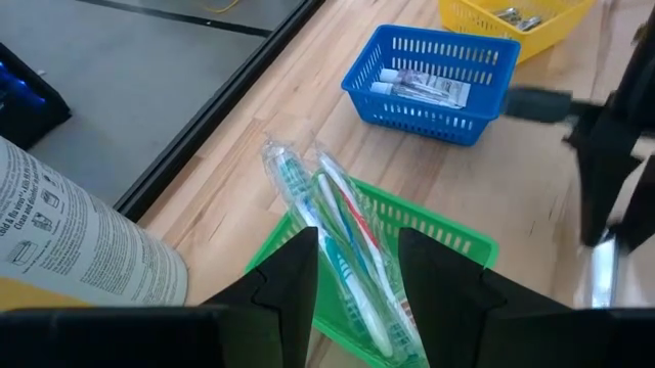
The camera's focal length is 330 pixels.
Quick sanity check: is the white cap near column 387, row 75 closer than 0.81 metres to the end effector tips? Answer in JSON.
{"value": true}
